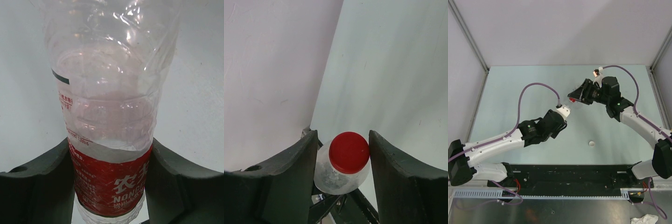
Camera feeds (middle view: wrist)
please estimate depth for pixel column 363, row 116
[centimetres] 50.6
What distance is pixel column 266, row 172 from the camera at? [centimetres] 6.8
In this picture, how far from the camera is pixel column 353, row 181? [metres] 0.207
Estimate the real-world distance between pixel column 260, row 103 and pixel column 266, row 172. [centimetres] 71.5
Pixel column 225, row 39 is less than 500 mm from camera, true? no
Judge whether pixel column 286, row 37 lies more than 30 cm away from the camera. yes
